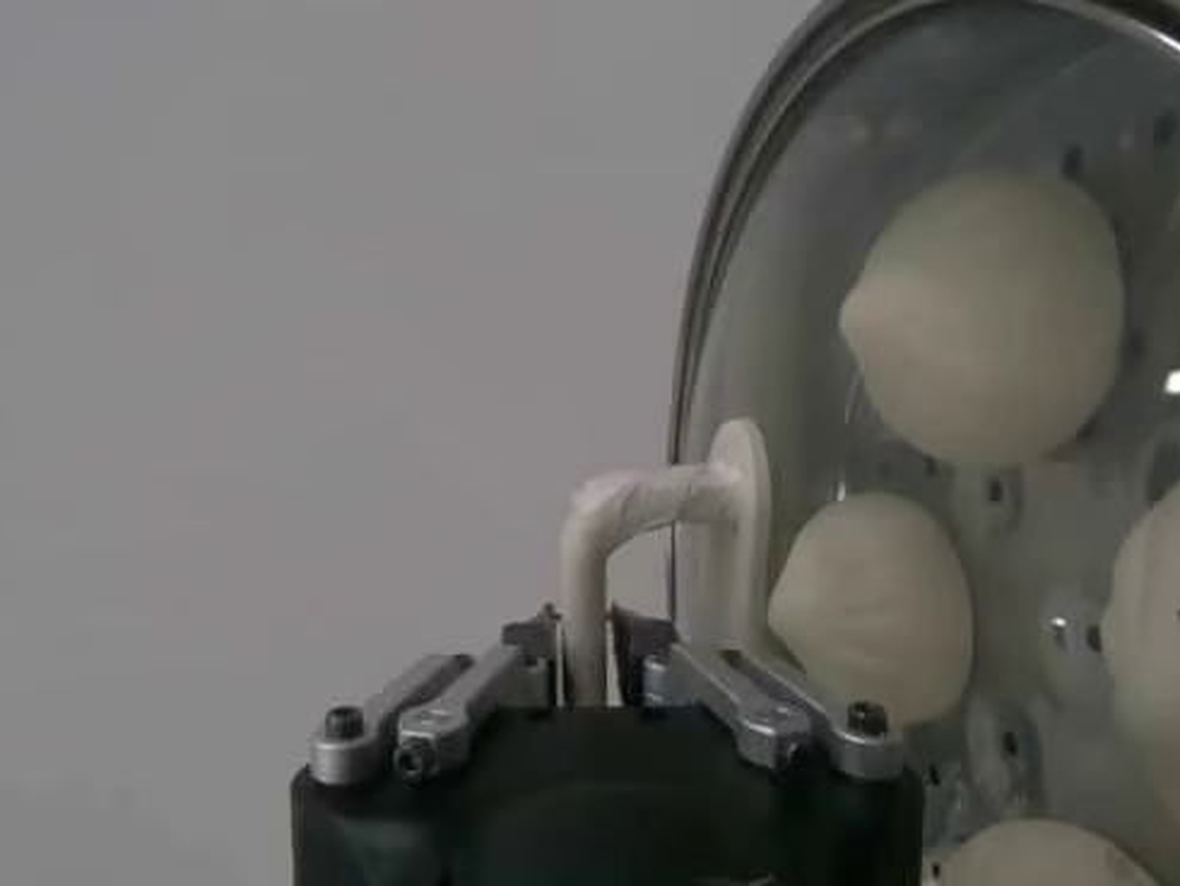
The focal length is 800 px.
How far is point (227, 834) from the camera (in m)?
0.454
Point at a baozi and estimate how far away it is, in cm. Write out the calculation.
Pixel: (988, 314)
Edges: (919, 450), (1064, 183)
Span in pixels = sqrt((1064 - 919)^2 + (450 - 183)^2) = 304 px
Actual span: about 7.7 cm
Distance = focal length * actual span / span in pixels = 800 * 7.7 / 304 = 20.3 cm
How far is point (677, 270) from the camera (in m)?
0.514
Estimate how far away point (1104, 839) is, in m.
0.192
